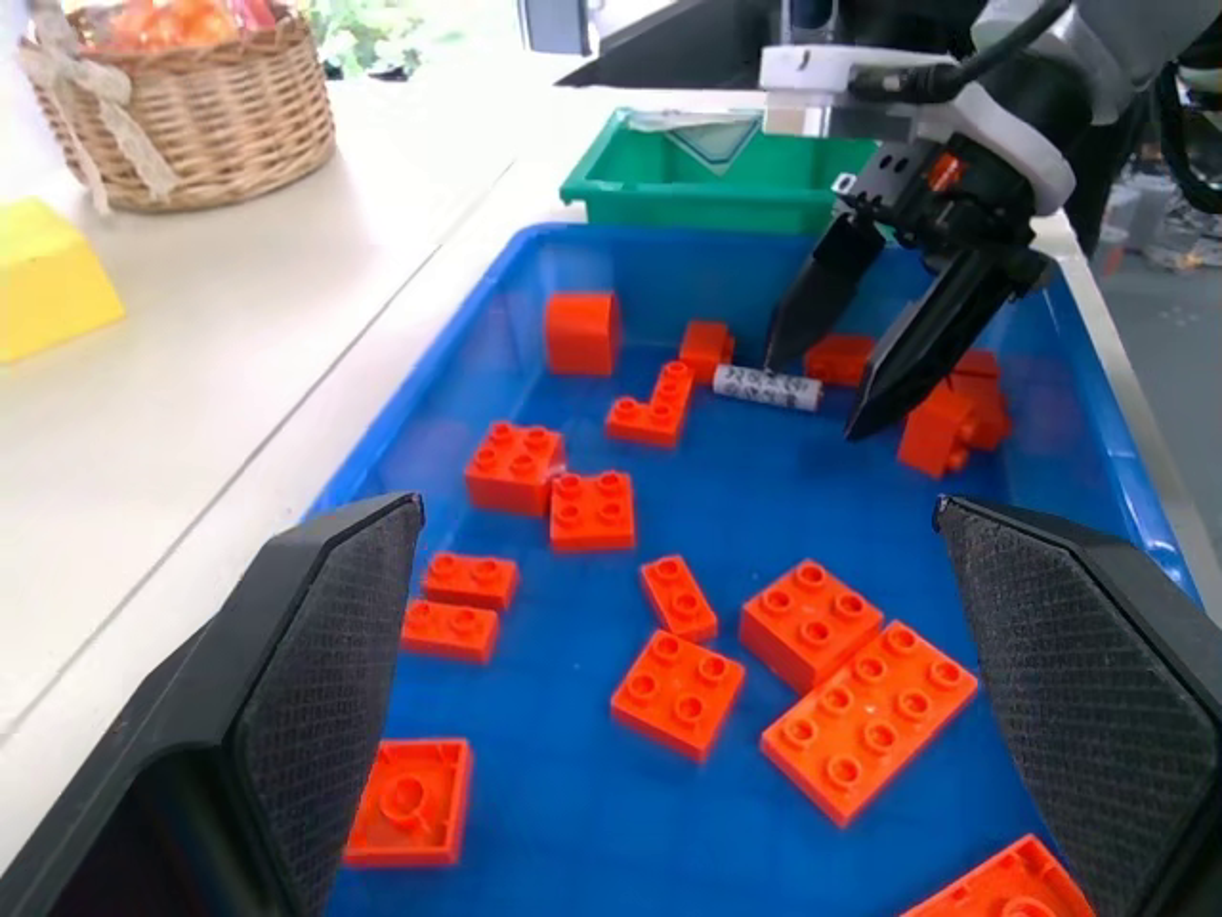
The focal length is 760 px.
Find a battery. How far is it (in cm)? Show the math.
Position in the image: (768, 388)
Edge pixels: (715, 378), (822, 397)
Size in the image = √((822 − 715)² + (397 − 378)²) = 109 px
True size ≈ 4.5 cm
Distance from the camera = focal length × true size ÷ size in the image = 760 × 4.5 ÷ 109 = 31.4 cm
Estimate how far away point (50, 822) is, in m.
0.053
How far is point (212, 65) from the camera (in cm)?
48.2
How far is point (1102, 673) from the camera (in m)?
0.069
